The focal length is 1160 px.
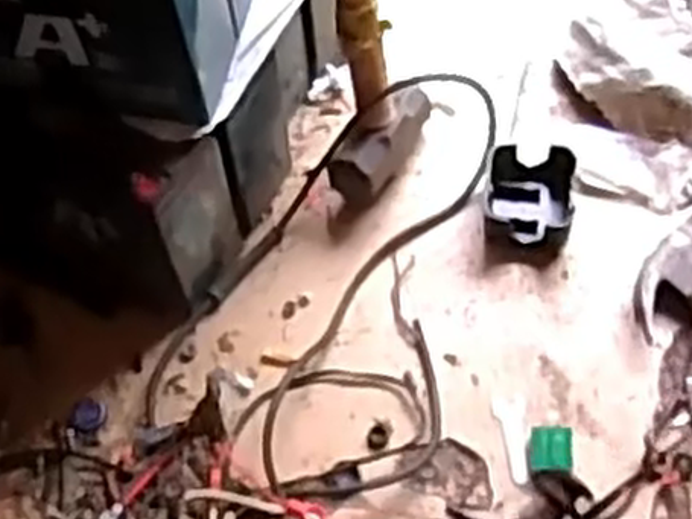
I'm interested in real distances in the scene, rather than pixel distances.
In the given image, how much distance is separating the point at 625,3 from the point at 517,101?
12.5cm

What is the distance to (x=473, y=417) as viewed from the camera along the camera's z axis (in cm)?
88.2

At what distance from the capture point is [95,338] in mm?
921

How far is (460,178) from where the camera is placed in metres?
0.980

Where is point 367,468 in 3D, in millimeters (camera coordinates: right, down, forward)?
(16, 152, 862)

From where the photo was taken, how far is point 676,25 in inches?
40.32

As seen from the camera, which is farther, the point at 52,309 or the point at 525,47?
the point at 525,47

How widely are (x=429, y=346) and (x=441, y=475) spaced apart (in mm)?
103

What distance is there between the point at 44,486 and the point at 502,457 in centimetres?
34.0

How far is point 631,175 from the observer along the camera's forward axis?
968 mm

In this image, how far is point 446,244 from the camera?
95.3 cm

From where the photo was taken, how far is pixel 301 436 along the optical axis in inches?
34.50

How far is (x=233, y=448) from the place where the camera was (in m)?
0.876

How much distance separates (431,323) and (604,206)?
0.590ft

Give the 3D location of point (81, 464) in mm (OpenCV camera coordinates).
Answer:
(-198, 153, 877)

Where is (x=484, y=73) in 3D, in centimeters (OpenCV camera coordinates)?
(12.6, -17.0, 104.9)

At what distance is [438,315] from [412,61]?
0.270 m

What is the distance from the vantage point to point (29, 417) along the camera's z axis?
2.942ft

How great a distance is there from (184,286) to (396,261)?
175 mm

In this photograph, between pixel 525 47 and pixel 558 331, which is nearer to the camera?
pixel 558 331
